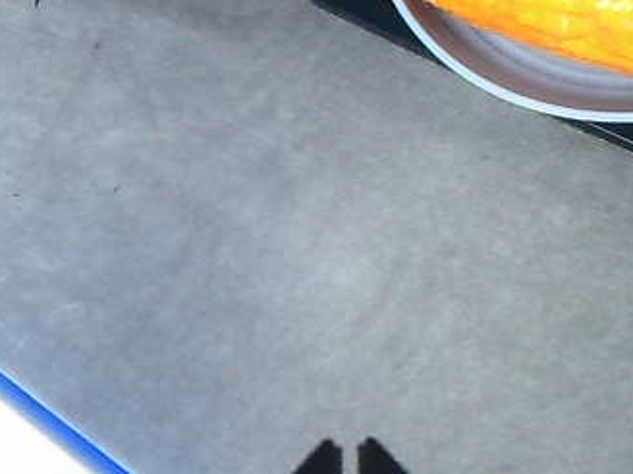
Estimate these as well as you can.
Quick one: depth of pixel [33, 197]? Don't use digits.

Sixteen inches

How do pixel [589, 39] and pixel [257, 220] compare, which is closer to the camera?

Pixel [589, 39]

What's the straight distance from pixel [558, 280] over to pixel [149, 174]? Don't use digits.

Seven inches

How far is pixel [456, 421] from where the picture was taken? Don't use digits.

Twelve inches

